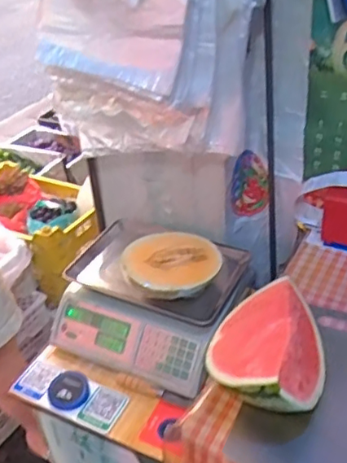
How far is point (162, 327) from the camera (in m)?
1.12
